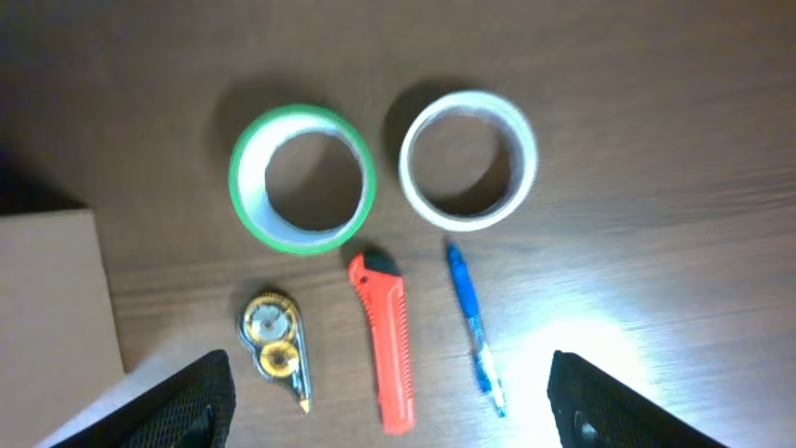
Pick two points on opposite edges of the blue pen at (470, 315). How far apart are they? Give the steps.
Physical size ≈ 14.6 cm
Edges: (449, 240), (499, 416)
Size in pixels = √((499 − 449)² + (416 − 240)²) = 183 px
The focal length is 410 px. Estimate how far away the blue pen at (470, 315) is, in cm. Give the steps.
Depth = focal length × physical size ÷ size in pixels = 410 × 14.6 ÷ 183 = 32.7 cm
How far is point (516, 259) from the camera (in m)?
0.304
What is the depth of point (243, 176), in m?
0.250
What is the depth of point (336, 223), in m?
0.299
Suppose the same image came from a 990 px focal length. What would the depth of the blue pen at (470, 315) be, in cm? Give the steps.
Depth = focal length × physical size ÷ size in pixels = 990 × 14.6 ÷ 183 = 79.0 cm
